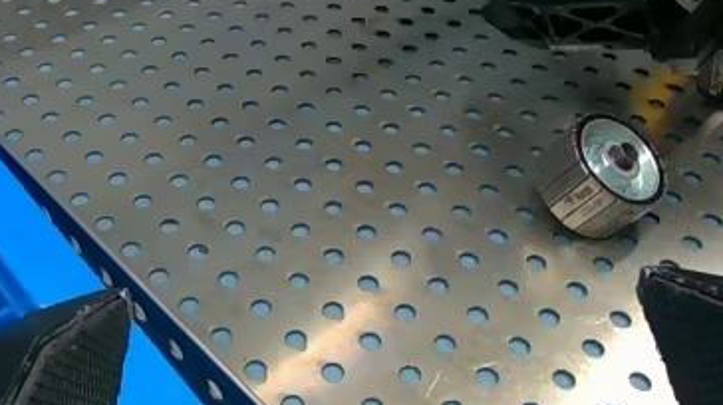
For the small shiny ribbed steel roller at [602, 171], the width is 4.1 centimetres.
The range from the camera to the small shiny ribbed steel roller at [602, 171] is 26.0 centimetres.
